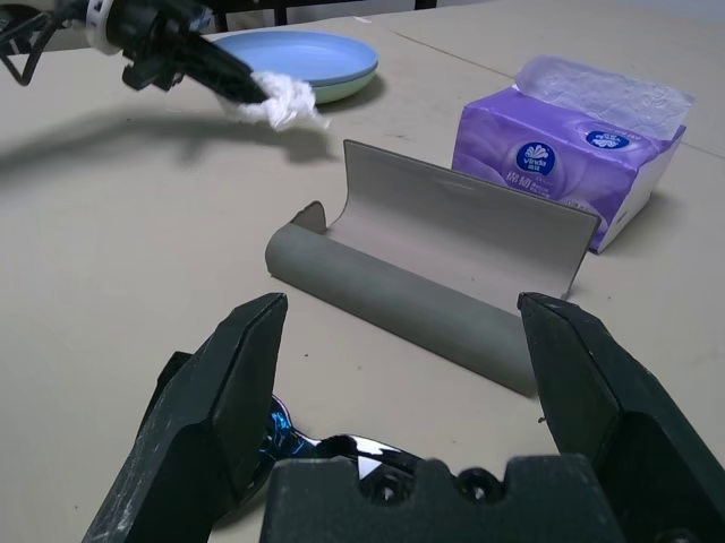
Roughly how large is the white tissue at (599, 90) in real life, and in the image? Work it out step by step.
Actual span ≈ 10.5 cm
Edges: (524, 65), (684, 120)
Span in pixels = √((684 - 524)² + (120 - 65)²) = 169 px
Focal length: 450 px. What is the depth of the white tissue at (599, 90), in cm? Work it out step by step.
Depth = focal length · actual span / span in pixels = 450 · 10.5 / 169 = 28.0 cm
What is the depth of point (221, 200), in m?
0.32
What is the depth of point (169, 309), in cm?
23.4
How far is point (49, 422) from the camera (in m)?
0.18
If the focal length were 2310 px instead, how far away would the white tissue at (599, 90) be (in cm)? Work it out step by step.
Depth = focal length · actual span / span in pixels = 2310 · 10.5 / 169 = 143.5 cm
